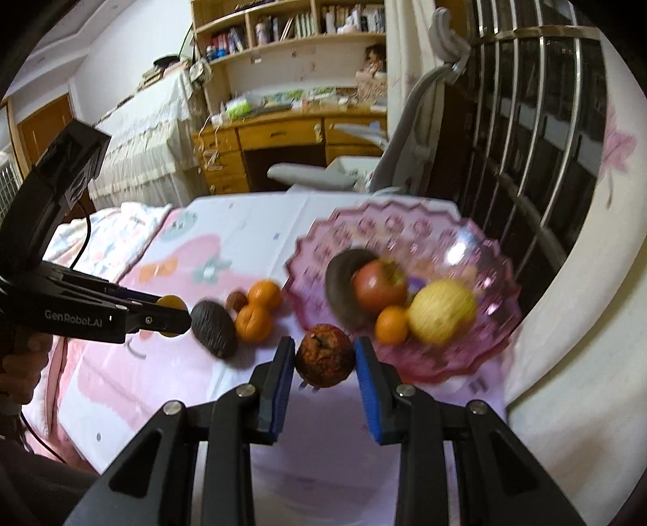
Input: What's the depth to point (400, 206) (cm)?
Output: 34.9 centimetres
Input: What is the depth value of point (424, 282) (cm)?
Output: 32.4 centimetres
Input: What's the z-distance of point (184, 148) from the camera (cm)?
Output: 125.8 centimetres
